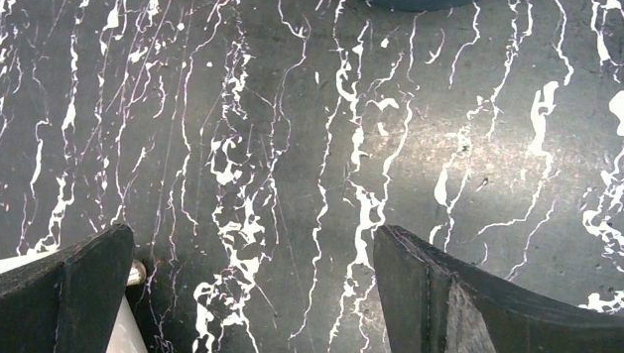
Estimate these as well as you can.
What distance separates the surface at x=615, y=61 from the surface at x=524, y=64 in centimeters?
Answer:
Roughly 5.5 cm.
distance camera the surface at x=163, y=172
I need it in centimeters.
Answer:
39.9 cm.
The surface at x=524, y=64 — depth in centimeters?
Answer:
Estimated at 32.1 cm.
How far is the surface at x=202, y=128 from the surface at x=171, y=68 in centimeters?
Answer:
Somewhere around 6.7 cm.
